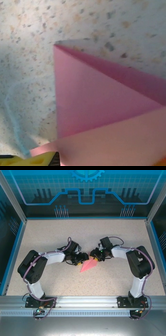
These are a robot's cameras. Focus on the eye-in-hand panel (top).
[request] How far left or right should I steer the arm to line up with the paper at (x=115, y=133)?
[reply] right by 12 millimetres
